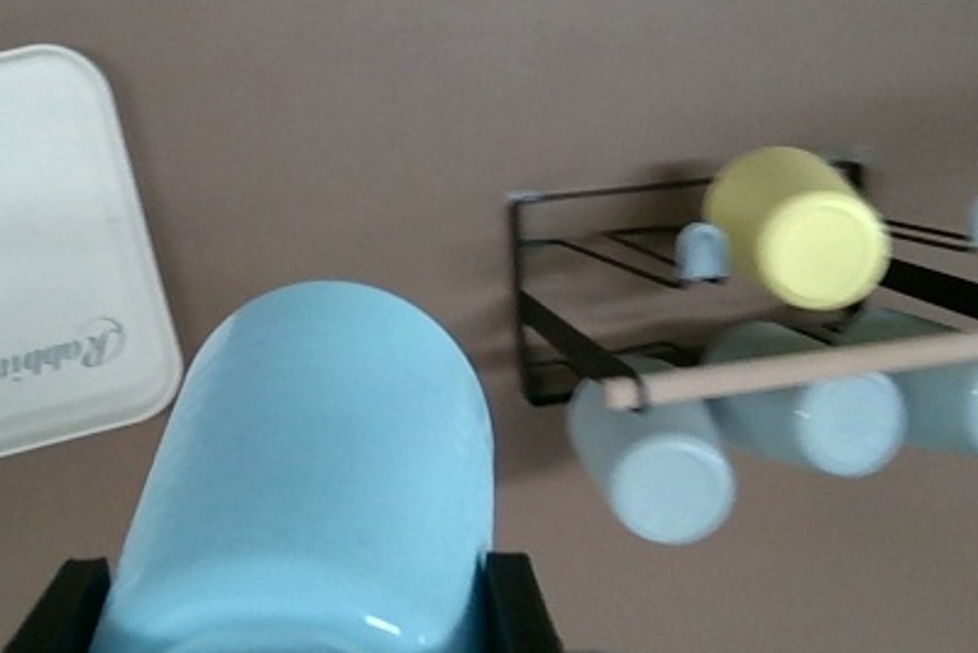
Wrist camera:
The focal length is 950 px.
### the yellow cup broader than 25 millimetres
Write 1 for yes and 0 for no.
1

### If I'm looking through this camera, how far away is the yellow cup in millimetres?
432 millimetres

